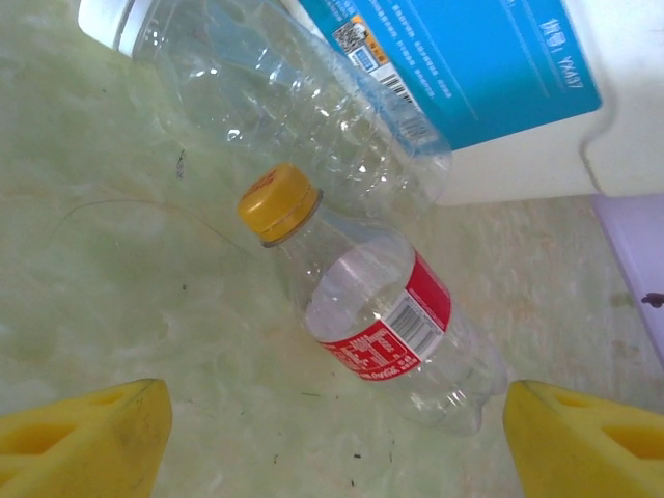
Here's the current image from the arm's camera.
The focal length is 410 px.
State whether the blue label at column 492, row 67 lies to the right or left of the orange cap at column 282, row 199 as seen in the image. Right
which is farther from the gripper fingertips, the bottle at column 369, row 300 or the white cap at column 111, row 21? The white cap
Would moving the gripper ahead by 10cm carry its fingertips past the orange cap at column 282, row 199? Yes
To get the orange cap at column 282, row 199 onto the blue label, is the required image direction down or up? Up
